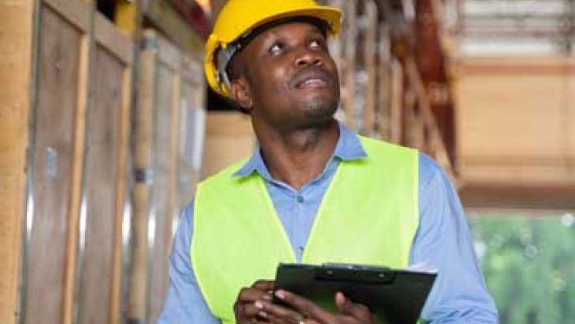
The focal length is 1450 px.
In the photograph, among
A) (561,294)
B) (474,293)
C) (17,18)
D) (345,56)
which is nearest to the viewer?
(474,293)

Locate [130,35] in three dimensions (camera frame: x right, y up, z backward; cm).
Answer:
(-87, 70, -803)

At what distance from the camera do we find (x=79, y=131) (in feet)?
22.5

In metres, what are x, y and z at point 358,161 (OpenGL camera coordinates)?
(0.19, 0.00, -3.92)

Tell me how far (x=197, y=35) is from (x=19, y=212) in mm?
4115

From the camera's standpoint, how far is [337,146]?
12.9 ft

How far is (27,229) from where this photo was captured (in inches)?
235

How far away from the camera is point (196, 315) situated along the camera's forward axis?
3.99m

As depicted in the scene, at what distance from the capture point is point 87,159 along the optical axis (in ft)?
23.3

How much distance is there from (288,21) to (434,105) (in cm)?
2056

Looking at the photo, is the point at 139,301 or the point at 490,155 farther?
the point at 490,155

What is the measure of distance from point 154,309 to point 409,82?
488 inches

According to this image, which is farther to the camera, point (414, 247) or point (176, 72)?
point (176, 72)

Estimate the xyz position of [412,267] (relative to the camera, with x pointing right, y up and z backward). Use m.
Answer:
(0.30, -0.25, -3.45)

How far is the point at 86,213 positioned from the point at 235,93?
3039 millimetres

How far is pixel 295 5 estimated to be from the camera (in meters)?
3.98

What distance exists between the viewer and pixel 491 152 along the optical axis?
2814cm

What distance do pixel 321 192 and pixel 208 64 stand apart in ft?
2.21

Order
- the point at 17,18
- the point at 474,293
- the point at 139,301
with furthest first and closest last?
the point at 139,301
the point at 17,18
the point at 474,293

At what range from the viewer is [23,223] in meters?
5.93

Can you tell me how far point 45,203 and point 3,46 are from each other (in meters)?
0.76

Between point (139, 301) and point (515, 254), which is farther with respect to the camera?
point (515, 254)

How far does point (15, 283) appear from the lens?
5837 millimetres
